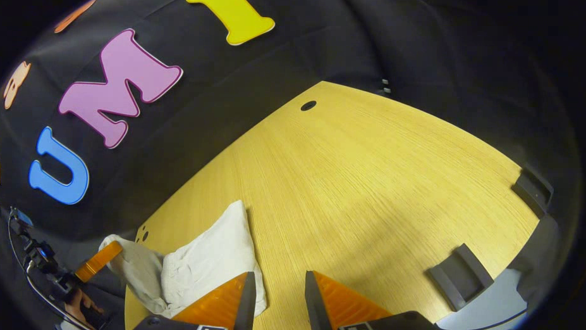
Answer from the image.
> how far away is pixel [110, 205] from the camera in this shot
approximately 59.2 centimetres
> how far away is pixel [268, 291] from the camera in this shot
approximately 25.5 centimetres
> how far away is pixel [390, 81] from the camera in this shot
approximately 78.1 centimetres
